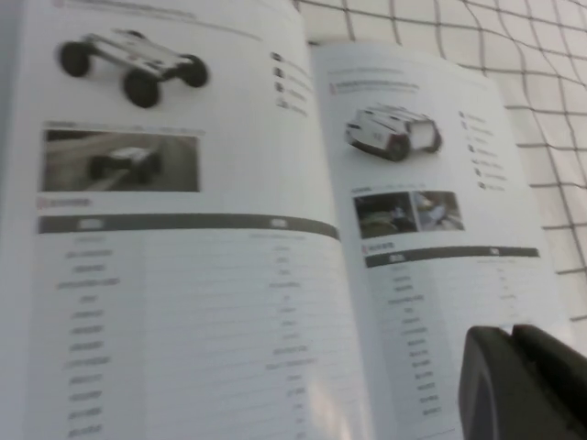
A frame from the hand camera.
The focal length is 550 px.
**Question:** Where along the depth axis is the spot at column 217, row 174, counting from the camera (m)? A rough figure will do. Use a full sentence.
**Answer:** The camera is separated from the spot at column 217, row 174 by 0.33 m.

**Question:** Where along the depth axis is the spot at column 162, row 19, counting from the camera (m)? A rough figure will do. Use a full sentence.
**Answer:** The camera is separated from the spot at column 162, row 19 by 0.37 m.

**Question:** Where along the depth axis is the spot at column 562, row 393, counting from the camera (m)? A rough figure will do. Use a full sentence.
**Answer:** The camera is separated from the spot at column 562, row 393 by 0.09 m.

